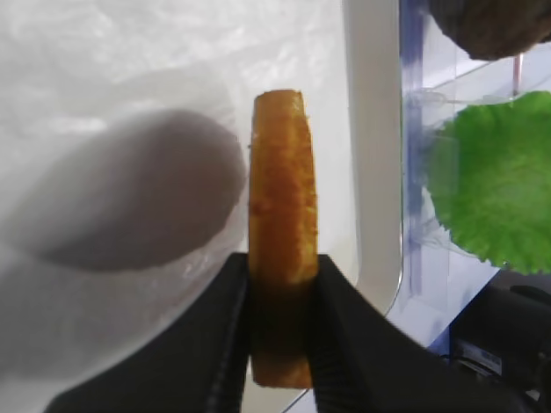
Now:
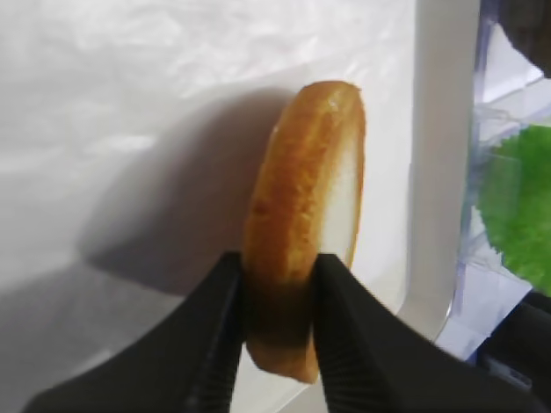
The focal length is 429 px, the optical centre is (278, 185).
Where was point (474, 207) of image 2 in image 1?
[424, 189]
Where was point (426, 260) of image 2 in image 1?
[375, 236]
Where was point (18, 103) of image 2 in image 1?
out of view
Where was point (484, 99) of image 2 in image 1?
[425, 84]
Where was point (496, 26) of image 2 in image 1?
[429, 16]
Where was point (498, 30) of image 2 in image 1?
[431, 19]
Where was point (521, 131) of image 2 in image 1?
[459, 113]
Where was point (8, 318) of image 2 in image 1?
out of view
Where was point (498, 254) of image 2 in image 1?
[447, 231]
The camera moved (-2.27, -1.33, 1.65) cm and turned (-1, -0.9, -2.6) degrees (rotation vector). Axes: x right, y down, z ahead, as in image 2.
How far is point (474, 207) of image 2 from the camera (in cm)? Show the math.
In image 1: (424, 189)
Lens distortion: small
Without the rotation = (424, 189) rotated by (1, 0.9, 2.6) degrees = (431, 188)
Parallax in x = 431 − 474 = -43 px
Pixels from centre = 431 − 278 = 153 px
Depth = (focal length × move right − pixels from centre × move ahead) ÷ parallax = (429 × (-2.27) − 153 × 1.65) ÷ (-43) = (-973.83 − 252.45) ÷ (-43) = -1226.28 ÷ (-43) = 28.5 cm
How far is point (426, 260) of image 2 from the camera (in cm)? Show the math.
In image 1: (375, 236)
Lens distortion: small
Without the rotation = (375, 236) rotated by (1, 0.9, 2.6) degrees = (380, 233)
Parallax in x = 380 − 426 = -46 px
Pixels from centre = 380 − 278 = 102 px
Depth = (focal length × move right − pixels from centre × move ahead) ÷ parallax = (429 × (-2.27) − 102 × 1.65) ÷ (-46) = (-973.83 − 168.3) ÷ (-46) = -1142.13 ÷ (-46) = 24.8 cm
